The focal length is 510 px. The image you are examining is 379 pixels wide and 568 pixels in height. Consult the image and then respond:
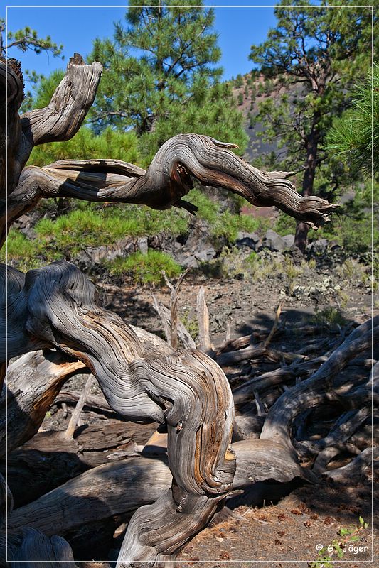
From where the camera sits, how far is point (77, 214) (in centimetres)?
725

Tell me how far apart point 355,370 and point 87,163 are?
4.86 meters

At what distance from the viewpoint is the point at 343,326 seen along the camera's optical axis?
8258mm

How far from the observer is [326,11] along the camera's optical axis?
15531 mm

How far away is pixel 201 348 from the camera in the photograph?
6660 millimetres

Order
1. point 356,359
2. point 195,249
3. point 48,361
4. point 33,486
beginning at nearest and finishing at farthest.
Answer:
point 48,361, point 33,486, point 356,359, point 195,249

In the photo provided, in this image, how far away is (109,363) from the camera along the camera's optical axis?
2.28 m

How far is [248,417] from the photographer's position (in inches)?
210

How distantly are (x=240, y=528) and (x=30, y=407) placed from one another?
2.19 m

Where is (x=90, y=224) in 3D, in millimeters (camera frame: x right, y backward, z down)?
(-1404, -7266, -844)

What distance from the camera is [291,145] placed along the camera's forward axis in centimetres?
1794

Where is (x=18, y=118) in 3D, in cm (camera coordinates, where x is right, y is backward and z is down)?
(-83, -246, -80)

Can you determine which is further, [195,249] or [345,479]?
[195,249]

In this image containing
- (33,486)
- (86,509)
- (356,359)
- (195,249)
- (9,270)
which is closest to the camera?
(9,270)

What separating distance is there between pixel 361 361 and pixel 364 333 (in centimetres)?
101

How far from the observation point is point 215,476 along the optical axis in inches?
85.0

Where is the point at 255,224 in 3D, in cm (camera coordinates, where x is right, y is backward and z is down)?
(159, -1227, -142)

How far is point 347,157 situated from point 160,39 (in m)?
9.58

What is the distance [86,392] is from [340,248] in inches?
554

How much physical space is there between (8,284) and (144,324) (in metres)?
7.12

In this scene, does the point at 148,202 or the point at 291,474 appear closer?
the point at 148,202

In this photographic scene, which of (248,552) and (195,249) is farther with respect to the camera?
(195,249)

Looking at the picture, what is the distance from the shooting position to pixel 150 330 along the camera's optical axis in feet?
30.0
